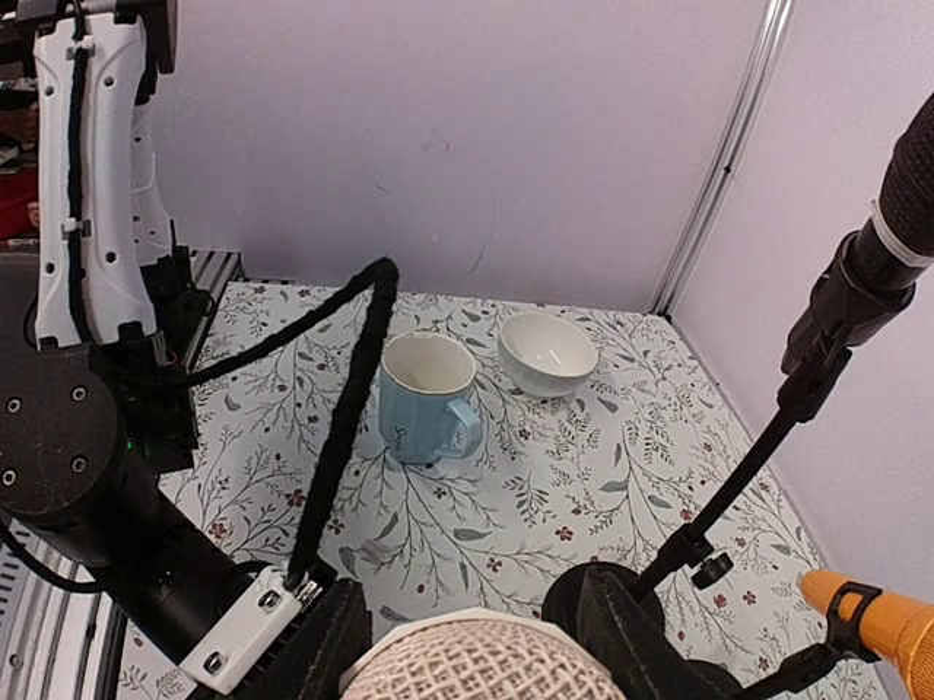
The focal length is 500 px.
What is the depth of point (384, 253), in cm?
75.7
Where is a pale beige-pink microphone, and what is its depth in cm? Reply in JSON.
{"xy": [467, 659], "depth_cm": 6.6}
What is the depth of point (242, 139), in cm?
60.4
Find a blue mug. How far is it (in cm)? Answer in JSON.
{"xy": [423, 401], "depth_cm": 39.3}
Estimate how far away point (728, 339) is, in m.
0.699
